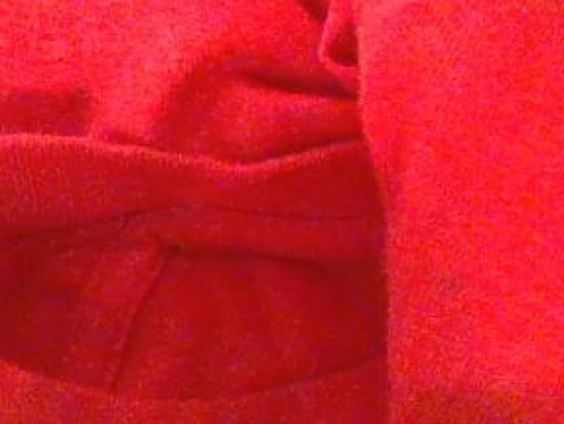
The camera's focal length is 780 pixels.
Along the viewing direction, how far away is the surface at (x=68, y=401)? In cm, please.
I'd estimate 10.9cm.

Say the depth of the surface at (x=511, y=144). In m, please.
0.087m.

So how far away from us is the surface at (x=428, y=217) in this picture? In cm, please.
9.0cm from the camera.

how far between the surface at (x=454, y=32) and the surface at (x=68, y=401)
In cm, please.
Approximately 7.1cm.

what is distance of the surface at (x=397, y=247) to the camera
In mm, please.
I'd estimate 92mm.

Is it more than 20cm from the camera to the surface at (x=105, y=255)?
nope

